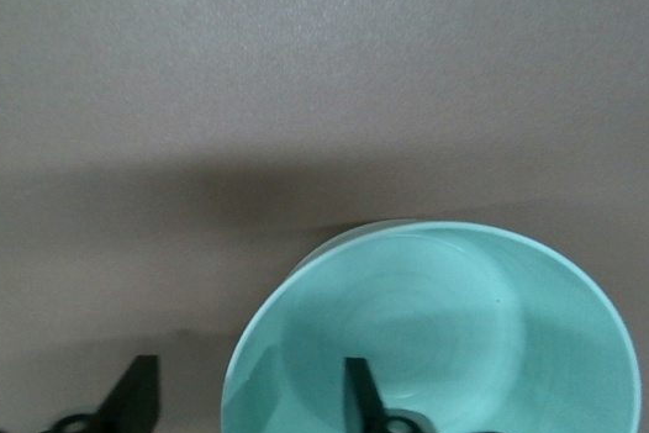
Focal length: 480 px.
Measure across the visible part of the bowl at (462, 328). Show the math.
Physical size ≈ 11.5 cm
Edges: (232, 355), (636, 355)
Size in pixels = 636 − 232 = 404 px
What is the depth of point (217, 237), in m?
0.170
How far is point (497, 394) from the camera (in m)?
0.178
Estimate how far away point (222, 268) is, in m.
0.173
